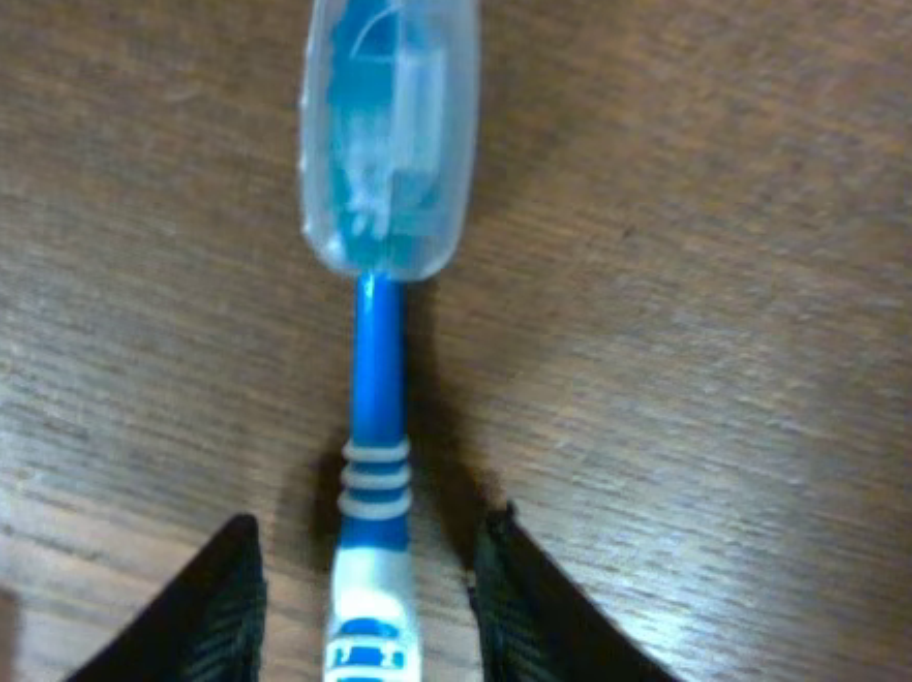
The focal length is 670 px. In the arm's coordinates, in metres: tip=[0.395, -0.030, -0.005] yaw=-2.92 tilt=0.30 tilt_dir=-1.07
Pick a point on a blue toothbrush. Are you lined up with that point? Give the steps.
Blue toothbrush: at (389, 94)
Going straight down, the gripper lands at: (368, 548)
Gap right in the picture ~ 0.003 m
Gap up in the picture ~ 0.059 m
Picture right, in the arm's axes = (cos(yaw), sin(yaw)) = (cos(-2.92), sin(-2.92)) = (-0.976, -0.220)
Picture up, in the arm's axes = (-sin(yaw), cos(yaw)) = (0.220, -0.976)
Move = gap right * picture right + gap up * picture up = 0.003 * (-0.976, -0.220) + 0.059 * (0.220, -0.976) = (0.010, -0.058) m
New position = tip + move = (0.395, -0.030) + (0.010, -0.058) = (0.405, -0.088) m
Distance to move = sqrt(0.010**2 + (-0.058)**2) = 0.059 m
Lined up (within 0.02 m)? 0.059 >= 0.02, so no
